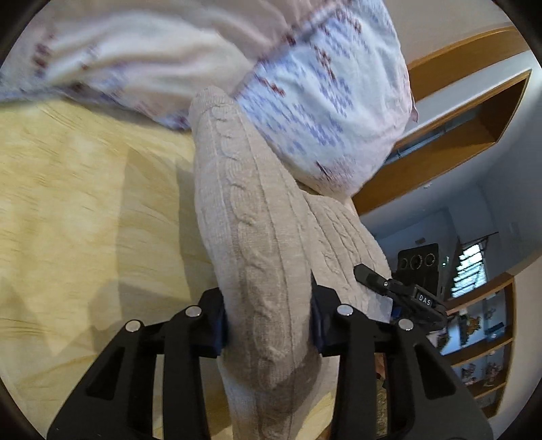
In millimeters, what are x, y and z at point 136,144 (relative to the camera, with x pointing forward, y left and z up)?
(159, 127, 72)

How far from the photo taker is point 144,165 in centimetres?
16.0

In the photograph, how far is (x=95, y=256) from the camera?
10.3 centimetres

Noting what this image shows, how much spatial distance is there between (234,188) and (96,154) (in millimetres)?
135

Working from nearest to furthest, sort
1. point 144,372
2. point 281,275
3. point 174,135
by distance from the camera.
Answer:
point 144,372 → point 281,275 → point 174,135

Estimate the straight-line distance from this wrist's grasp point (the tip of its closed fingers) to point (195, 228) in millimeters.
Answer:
89

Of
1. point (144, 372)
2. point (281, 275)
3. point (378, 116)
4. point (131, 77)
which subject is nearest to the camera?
point (144, 372)

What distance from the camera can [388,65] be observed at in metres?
0.244

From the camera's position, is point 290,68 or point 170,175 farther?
point 290,68

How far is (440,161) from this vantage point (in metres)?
1.199

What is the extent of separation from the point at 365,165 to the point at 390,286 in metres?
0.275

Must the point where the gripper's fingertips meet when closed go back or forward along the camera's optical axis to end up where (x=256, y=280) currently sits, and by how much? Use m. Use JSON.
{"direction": "back", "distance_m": 0.046}

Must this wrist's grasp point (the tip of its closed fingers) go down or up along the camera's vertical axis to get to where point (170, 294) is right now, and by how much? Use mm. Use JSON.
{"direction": "down", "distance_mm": 22}

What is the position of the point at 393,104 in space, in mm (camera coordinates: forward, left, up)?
(309, -245, 230)

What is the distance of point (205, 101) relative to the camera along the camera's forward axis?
0.131m

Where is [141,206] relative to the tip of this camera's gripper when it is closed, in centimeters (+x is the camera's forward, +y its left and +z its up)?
(1.5, 10.4, 4.6)

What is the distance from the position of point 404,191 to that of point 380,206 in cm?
25.0

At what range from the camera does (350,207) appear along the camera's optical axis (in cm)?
60.5

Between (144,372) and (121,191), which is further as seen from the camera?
(121,191)

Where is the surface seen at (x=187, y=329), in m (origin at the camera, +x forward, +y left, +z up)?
(0.069, 0.032, -0.043)

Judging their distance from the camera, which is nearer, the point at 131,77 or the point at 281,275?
the point at 281,275

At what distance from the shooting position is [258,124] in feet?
0.784

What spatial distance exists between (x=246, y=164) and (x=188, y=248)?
0.326 feet

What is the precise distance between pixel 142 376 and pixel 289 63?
0.311 meters

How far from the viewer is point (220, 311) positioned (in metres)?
0.085

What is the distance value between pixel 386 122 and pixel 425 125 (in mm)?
493

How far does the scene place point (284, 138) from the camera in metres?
0.262
